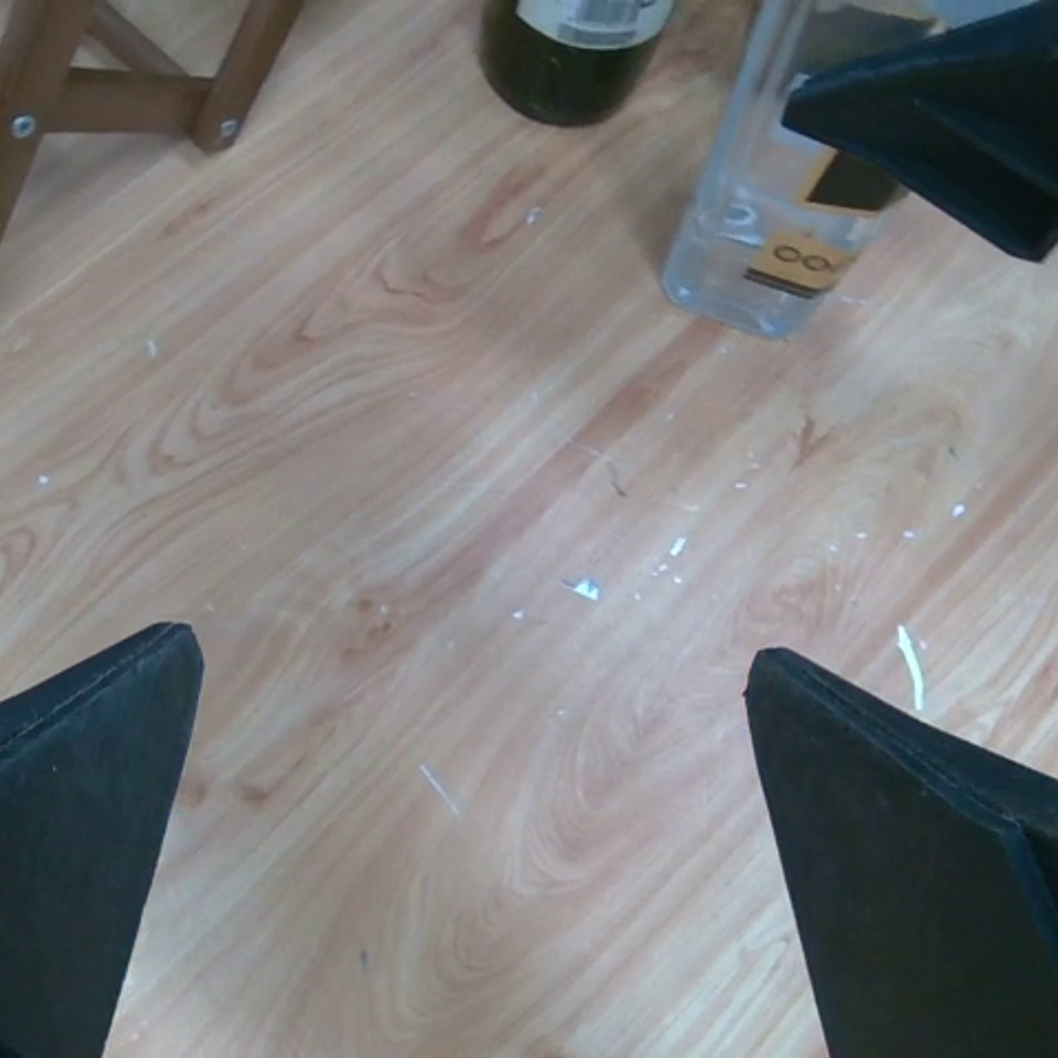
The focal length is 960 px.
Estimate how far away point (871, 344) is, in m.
0.410
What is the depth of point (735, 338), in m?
0.402
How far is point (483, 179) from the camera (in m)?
0.402
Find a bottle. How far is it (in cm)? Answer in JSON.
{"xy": [565, 54], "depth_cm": 36.5}
